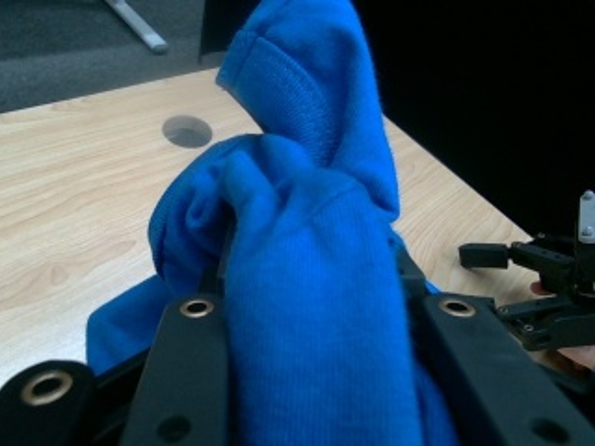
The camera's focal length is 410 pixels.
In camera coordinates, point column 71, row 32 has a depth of 1.441 m.
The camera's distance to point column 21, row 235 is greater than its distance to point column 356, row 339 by 0.209 m.
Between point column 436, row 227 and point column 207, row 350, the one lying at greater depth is point column 436, row 227.
